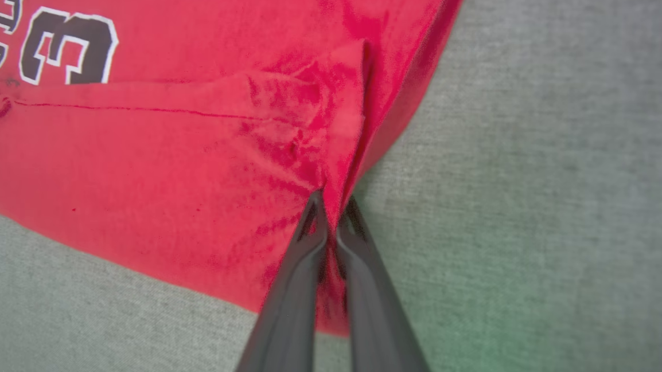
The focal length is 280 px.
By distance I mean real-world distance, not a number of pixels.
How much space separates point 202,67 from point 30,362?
20.9cm

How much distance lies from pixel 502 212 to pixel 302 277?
0.062 metres

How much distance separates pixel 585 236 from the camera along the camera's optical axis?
0.079m

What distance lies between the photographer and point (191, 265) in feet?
0.367

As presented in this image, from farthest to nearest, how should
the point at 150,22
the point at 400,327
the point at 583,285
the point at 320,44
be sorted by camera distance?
the point at 150,22 → the point at 320,44 → the point at 583,285 → the point at 400,327

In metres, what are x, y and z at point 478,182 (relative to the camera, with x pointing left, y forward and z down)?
(-0.045, 0.086, -0.001)

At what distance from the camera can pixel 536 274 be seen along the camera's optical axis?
0.082 metres

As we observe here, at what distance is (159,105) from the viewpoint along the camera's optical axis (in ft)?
0.383

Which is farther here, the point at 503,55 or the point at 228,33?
the point at 228,33

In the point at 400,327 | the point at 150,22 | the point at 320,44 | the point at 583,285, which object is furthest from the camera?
the point at 150,22

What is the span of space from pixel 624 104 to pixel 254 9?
0.415ft

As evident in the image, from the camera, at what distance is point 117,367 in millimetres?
129

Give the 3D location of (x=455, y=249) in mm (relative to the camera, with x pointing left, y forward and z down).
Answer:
(-39, 88, 20)

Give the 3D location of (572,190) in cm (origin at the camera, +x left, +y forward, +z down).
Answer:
(-7.0, 8.0, 0.1)

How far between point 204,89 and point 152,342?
11.3 centimetres

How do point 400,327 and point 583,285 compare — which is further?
point 583,285

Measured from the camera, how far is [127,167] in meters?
0.122

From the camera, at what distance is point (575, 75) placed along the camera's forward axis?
80 millimetres

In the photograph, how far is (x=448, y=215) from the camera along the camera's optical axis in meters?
0.088

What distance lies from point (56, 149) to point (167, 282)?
0.094 meters

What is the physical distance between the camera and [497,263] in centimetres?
8.5

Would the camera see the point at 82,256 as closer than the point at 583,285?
No

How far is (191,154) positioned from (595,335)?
14.8 centimetres
